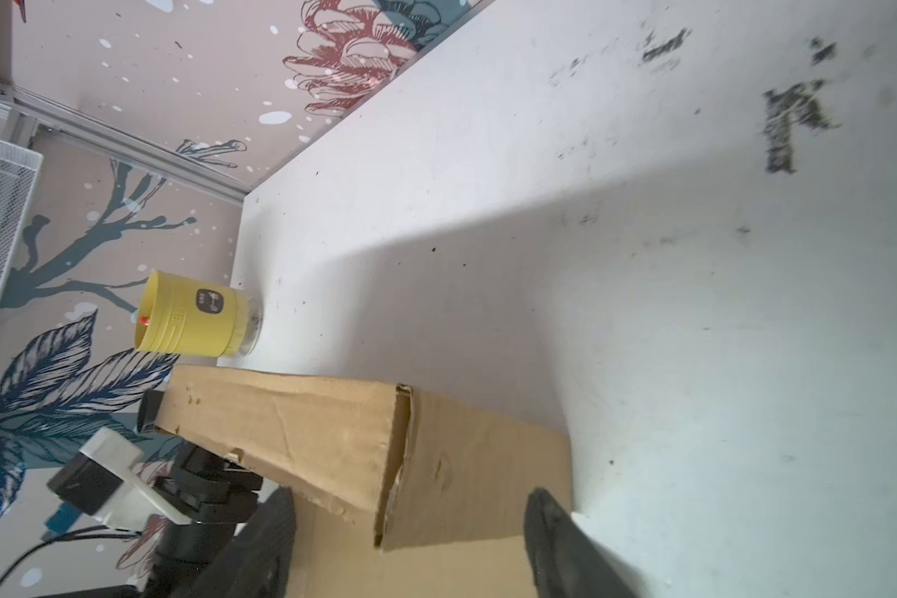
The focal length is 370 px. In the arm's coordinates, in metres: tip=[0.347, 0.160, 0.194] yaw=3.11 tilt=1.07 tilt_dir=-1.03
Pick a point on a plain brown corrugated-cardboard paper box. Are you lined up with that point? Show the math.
Plain brown corrugated-cardboard paper box: at (424, 468)
Spot straight below the gripper: (625, 470)
Offset right in the image ≈ -0.024 m
Offset up in the image ≈ 0.006 m
Image right, in the arm's axes = (cos(yaw), sin(yaw)) = (cos(3.11), sin(3.11)) = (-1.000, 0.032)
Image up, in the arm's axes = (-sin(yaw), cos(yaw)) = (-0.032, -1.000)
Move = offset right * image right + offset up * image up = -0.024 * (-1.000, 0.032) + 0.006 * (-0.032, -1.000) = (0.024, -0.007) m
New position = tip + move = (0.347, 0.160) + (0.024, -0.007) = (0.371, 0.153) m
Distance to move = sqrt(0.024^2 + (-0.007)^2) = 0.025 m
Lined up (within 0.02 m)? 0.025 >= 0.02, so no
